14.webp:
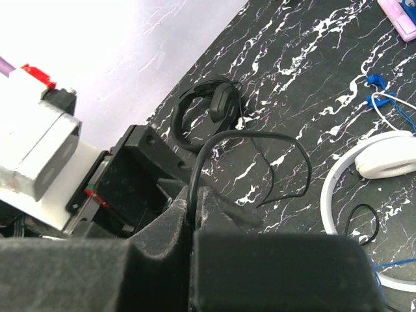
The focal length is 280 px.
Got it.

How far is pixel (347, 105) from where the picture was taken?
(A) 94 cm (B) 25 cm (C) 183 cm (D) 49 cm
D
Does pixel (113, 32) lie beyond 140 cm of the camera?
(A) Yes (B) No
B
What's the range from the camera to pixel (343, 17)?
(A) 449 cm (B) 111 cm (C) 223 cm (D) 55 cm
D
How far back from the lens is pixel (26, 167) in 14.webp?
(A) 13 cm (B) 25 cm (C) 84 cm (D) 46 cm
A
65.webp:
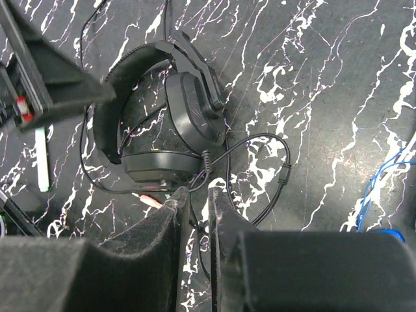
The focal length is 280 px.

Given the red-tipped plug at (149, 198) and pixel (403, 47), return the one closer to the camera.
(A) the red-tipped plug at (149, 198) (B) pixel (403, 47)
B
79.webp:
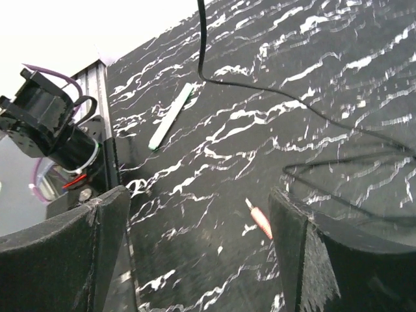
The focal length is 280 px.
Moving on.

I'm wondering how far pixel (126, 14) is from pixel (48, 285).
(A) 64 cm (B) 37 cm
A
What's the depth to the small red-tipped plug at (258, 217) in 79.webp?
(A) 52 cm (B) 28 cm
B
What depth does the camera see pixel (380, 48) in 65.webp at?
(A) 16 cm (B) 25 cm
B
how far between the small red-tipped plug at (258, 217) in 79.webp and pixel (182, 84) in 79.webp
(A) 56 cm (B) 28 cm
B
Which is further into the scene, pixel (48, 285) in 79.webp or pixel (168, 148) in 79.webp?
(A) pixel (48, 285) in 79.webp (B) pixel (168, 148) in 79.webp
B
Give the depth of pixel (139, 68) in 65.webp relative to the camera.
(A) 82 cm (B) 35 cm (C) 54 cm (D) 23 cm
B
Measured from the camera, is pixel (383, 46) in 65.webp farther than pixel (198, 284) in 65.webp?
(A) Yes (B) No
B
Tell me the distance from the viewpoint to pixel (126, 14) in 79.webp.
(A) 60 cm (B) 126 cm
A
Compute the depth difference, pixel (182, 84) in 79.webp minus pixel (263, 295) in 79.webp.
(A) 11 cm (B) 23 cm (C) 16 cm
B
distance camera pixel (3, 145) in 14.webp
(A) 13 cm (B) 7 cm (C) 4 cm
A
